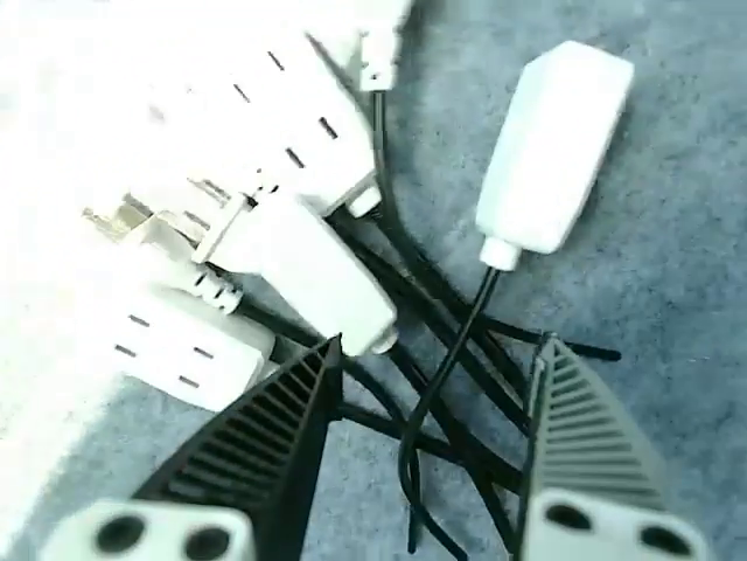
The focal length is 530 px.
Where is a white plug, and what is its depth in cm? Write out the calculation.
Location: (572, 90)
Edges: (502, 269), (589, 47)
Span in the image = sqrt((589 - 502)^2 + (269 - 47)^2) = 238 px
Actual span ≈ 5.6 cm
Depth = focal length * actual span / span in the image = 530 * 5.6 / 238 = 12.5 cm
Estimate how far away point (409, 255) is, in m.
0.16
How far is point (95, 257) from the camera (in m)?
0.18
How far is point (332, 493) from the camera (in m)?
0.20
